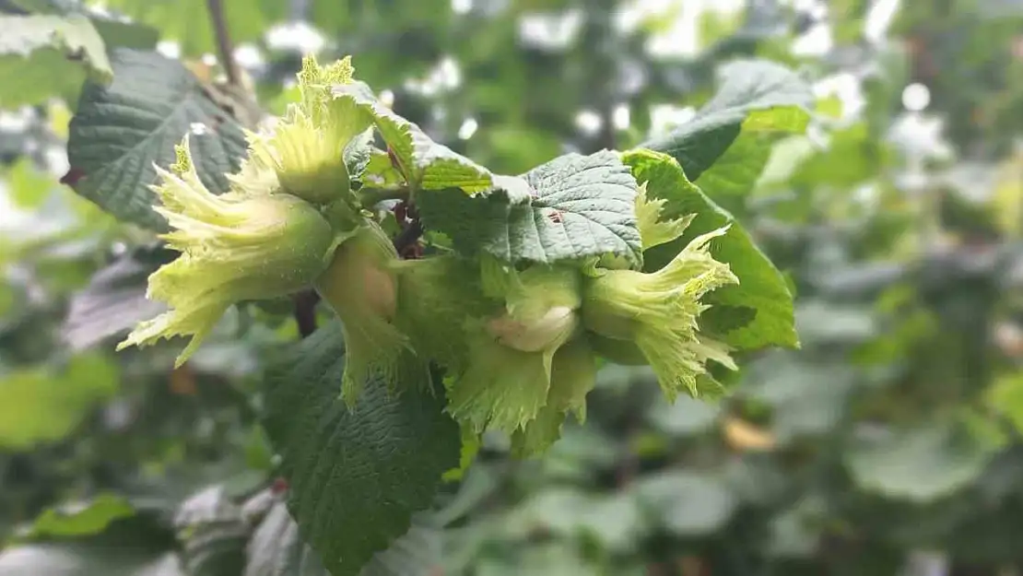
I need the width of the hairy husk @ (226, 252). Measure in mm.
approximately 30 mm

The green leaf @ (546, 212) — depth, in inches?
approximately 10 in

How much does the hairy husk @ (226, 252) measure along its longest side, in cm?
approximately 4 cm

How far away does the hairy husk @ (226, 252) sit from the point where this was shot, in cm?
approximately 24 cm

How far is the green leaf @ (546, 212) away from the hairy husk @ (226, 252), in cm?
approximately 6 cm

